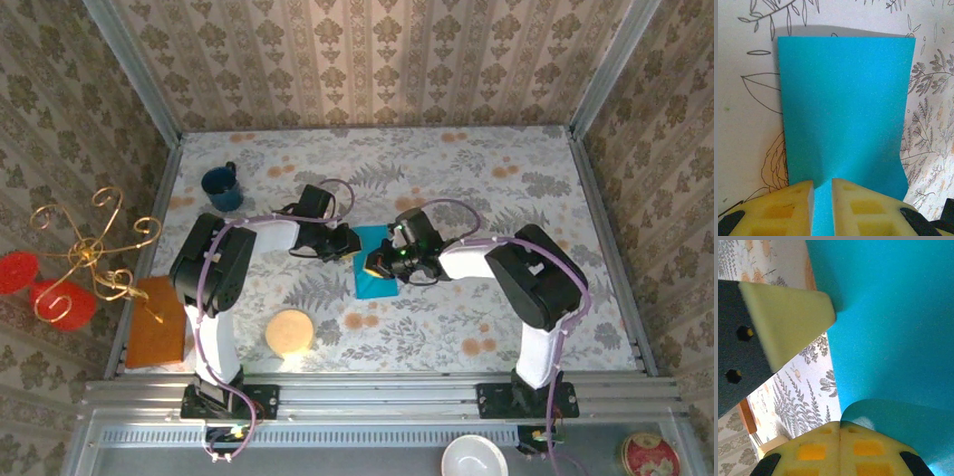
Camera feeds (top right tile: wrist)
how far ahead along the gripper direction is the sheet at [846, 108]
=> Something like 0.017 m.
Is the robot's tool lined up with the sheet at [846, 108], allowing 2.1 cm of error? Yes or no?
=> No
